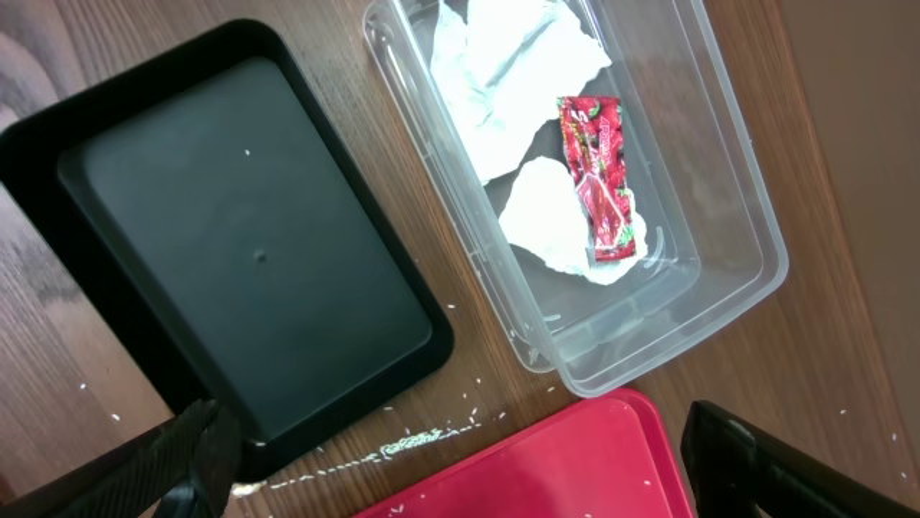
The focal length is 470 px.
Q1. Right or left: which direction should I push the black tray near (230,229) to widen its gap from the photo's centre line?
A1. left

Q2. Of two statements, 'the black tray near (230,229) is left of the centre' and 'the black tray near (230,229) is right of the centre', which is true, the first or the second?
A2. the first

